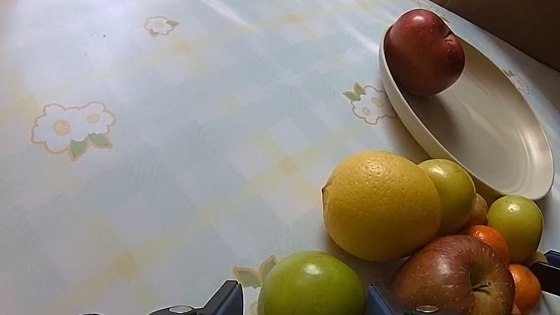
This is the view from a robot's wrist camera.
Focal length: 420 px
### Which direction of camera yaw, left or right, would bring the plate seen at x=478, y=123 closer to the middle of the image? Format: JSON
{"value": "right"}

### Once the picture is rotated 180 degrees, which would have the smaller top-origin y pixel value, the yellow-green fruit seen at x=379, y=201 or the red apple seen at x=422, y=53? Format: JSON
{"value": "the yellow-green fruit"}

